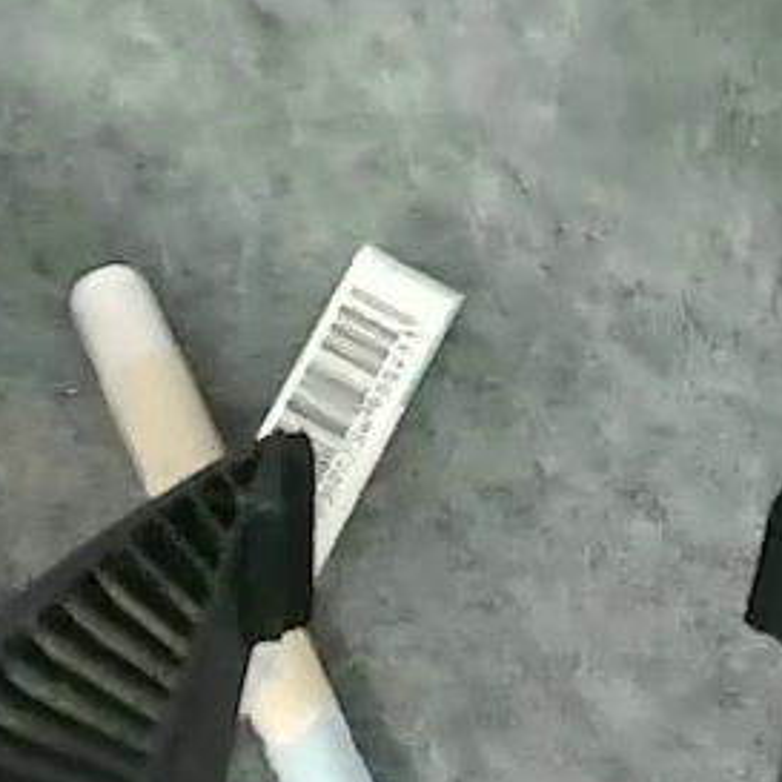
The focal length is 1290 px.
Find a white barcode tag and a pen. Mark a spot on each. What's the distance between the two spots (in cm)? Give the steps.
White barcode tag: pixel (356, 362), depth ≈ 17.2 cm
Pen: pixel (173, 411), depth ≈ 18.8 cm
Difference across the image ≈ 2.9 cm
Depth difference = 18.8 − 17.2 = 1.6 cm
Straight-line distance = √(difference across the image² + depth difference²) = √(2.9² + 1.6²) = 3.3 cm
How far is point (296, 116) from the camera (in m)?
0.193
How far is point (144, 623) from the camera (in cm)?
10.1
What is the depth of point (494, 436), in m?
0.186
